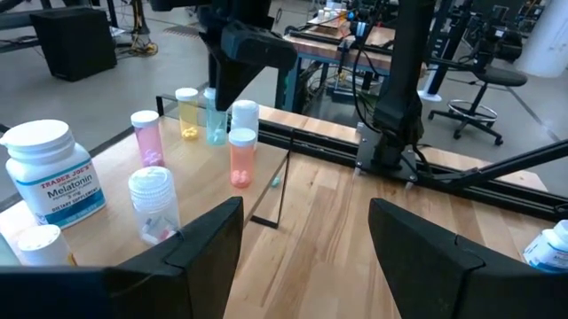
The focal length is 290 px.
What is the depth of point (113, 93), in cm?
262.0
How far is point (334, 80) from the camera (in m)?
2.839
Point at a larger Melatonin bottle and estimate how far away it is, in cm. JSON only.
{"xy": [49, 178], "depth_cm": 21.5}
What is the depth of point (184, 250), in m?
0.065
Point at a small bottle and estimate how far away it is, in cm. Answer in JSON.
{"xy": [215, 126], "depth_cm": 32.7}
